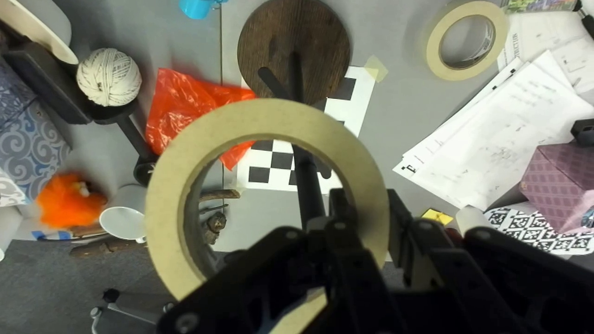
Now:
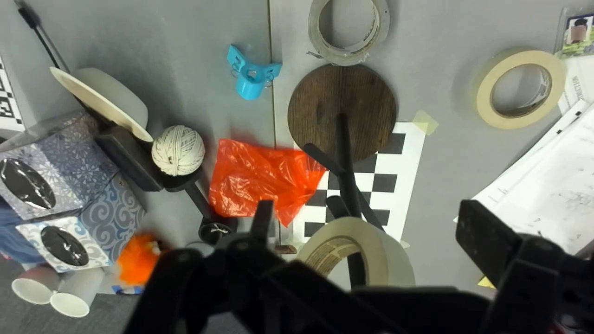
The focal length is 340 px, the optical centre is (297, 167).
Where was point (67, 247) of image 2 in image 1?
out of view
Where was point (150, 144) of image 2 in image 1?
[75, 66]
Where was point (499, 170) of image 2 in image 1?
[438, 123]
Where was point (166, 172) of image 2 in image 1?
[94, 101]
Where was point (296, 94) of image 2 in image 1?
[249, 24]
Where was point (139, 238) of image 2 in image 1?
[64, 178]
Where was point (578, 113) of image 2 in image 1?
[512, 70]
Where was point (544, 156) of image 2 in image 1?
[478, 111]
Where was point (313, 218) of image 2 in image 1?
[258, 162]
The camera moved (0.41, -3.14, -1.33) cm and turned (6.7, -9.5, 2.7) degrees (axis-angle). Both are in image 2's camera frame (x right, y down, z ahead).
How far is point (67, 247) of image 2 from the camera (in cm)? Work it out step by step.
In image 1: out of view, so can't triangulate
Estimated depth ≈ 57.5 cm
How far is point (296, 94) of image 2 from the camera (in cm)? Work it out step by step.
In image 1: (249, 24)
Lens distortion: small
Corrected for the turn = (249, 24) rotated by (-6.7, 9.5, -2.7) degrees = (301, 71)
Shift in y = 71 - 94 = -23 px
Pixels from centre = 71 - 167 = -96 px
Depth = (focal length × move down - pixels from centre × move ahead) / shift = (340 × (-3.14) - (-96) × (-1.33)) / (-23) = (-1067.6 - 127.68) / (-23) = -1195.28 / (-23) = 52.0 cm
